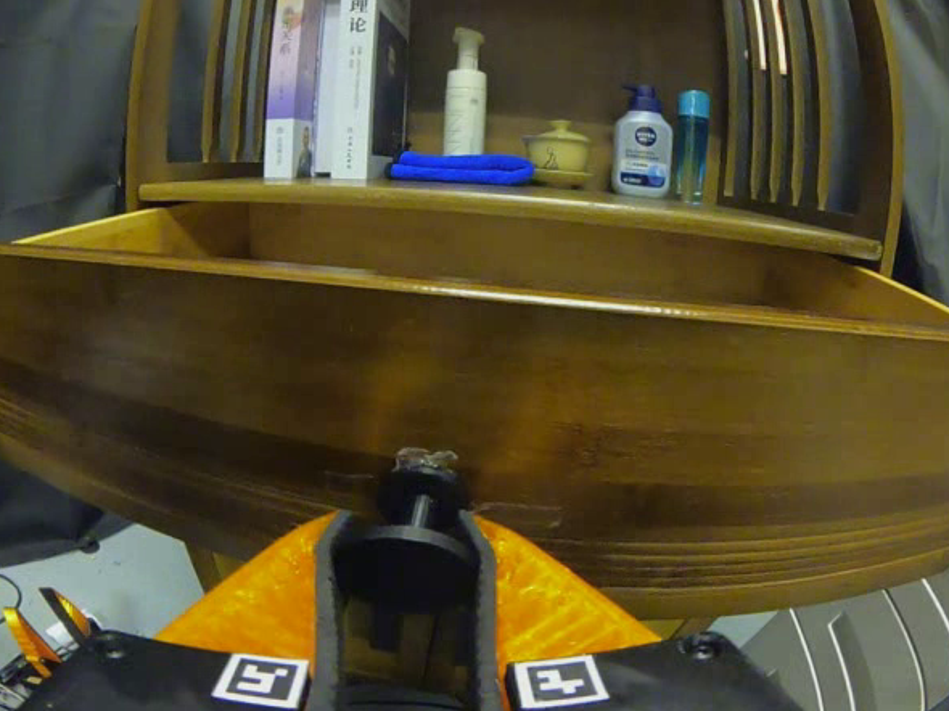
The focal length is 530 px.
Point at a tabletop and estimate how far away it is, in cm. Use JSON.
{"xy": [275, 192], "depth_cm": 32.4}
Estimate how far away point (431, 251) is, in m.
0.423
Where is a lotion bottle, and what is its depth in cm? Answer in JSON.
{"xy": [642, 142], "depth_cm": 48.8}
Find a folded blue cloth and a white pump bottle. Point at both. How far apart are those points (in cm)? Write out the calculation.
Folded blue cloth: at (462, 169), depth ≈ 47.6 cm
White pump bottle: at (465, 95), depth ≈ 51.0 cm
Offset across the image ≈ 10.9 cm
Depth offset = 51.0 - 47.6 = 3.4 cm
Total distance = √(offset across the image² + depth offset²) = √(10.9² + 3.4²) = 11.4 cm
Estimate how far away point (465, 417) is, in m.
0.143
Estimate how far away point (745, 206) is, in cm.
48.2
